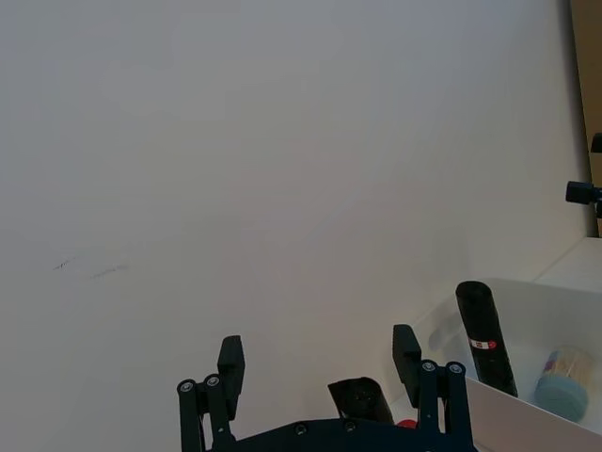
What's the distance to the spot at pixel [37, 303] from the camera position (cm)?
33.4

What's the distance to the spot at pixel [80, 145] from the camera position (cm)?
34.5

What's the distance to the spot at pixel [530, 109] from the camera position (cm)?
67.5

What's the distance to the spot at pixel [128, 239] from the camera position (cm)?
36.8

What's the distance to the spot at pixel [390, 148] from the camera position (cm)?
52.0

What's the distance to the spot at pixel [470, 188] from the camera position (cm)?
60.6

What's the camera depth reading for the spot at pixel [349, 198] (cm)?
49.1

